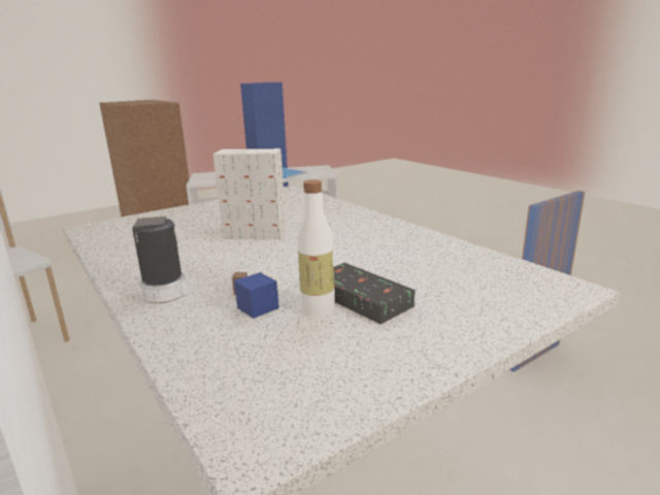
- Estimate how far from the lens the bottle seen at <315, 255> is.
- 77.3 centimeters.
- Compute the depth of the can seen at <158, 254> in camera coordinates.
- Around 84.7 centimeters.
- Which sits closer to the camera, the spot at pixel <257, 218> or the tile seen at <150, 222>, in this frame?
- The tile seen at <150, 222> is closer.
- Of the spot at pixel <392, 299> and the spot at pixel <239, 209>, which lies nearer to the camera?
- The nearer one is the spot at pixel <392, 299>.
- Based on this photo, what's the distance between the can seen at <158, 254> and the spot at pixel <392, 299>?
- Roughly 42.4 centimeters in a straight line.
- Tell me the distance from the viewpoint to the spot at pixel <274, 196>.
- About 114.7 centimeters.
